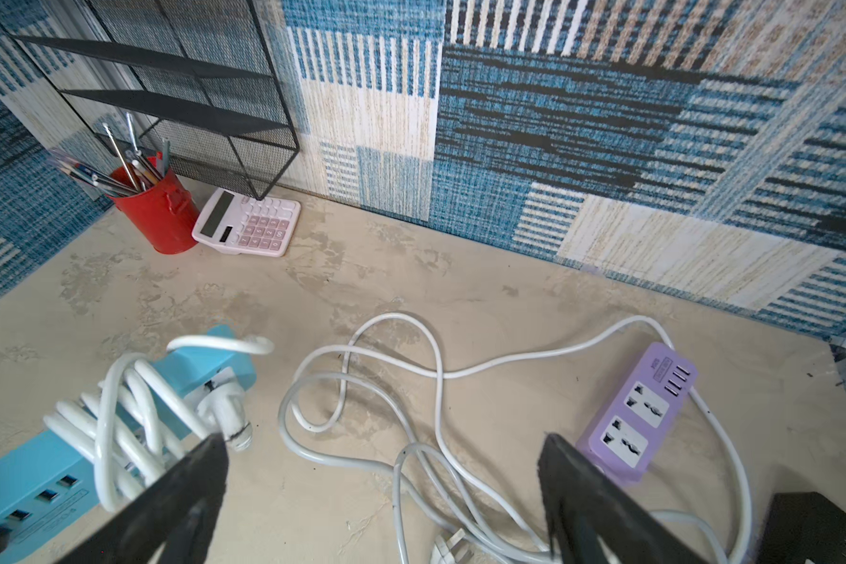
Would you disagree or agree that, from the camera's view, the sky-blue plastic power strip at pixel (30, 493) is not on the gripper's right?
agree

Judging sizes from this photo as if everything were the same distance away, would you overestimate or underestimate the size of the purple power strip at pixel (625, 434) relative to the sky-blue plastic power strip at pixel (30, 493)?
underestimate

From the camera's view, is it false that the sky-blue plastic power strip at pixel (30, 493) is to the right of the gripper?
yes

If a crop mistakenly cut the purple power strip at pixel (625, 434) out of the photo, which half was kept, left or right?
left

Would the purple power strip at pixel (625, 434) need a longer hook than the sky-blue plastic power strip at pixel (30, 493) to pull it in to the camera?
yes

